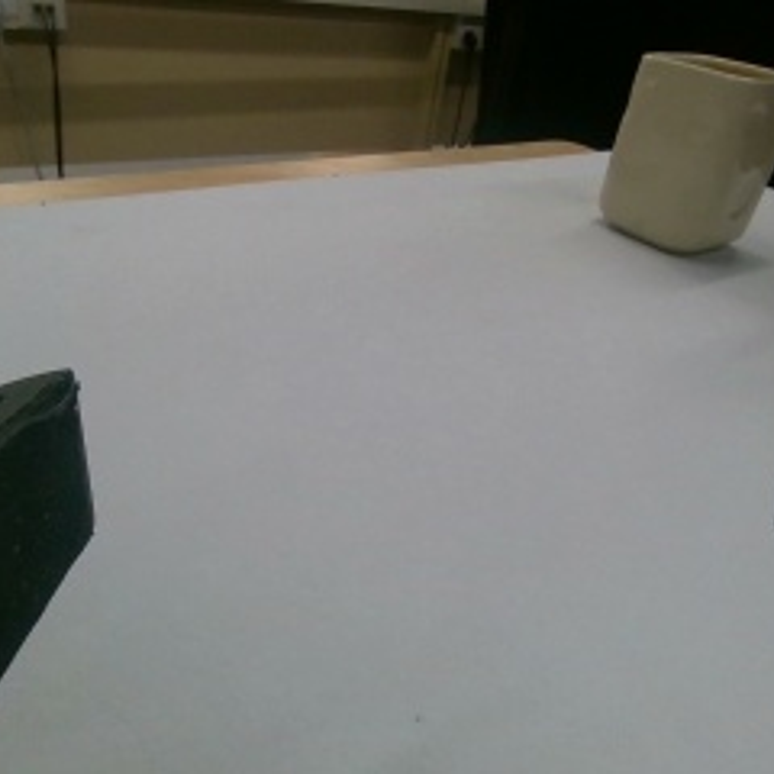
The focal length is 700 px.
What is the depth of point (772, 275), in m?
0.441
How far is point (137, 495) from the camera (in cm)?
21.1
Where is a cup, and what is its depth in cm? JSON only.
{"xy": [714, 104], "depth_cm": 40.2}
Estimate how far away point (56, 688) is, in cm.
15.7
